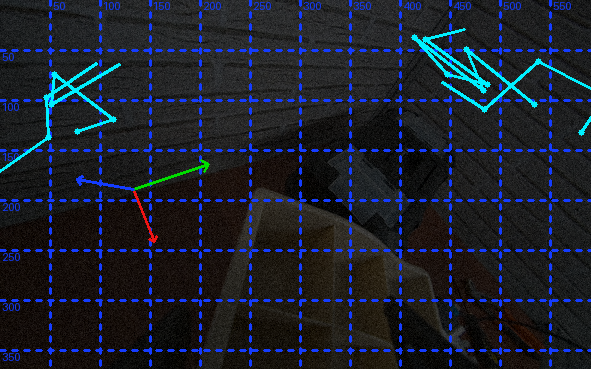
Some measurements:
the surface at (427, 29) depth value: 56.0 centimetres
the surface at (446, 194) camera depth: 66.0 centimetres
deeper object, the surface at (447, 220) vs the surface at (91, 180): the surface at (447, 220)
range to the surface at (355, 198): 29.3 centimetres
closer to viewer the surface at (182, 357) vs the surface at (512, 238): the surface at (182, 357)
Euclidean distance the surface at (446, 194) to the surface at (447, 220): 8.3 centimetres
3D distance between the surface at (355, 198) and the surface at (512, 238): 59.2 centimetres
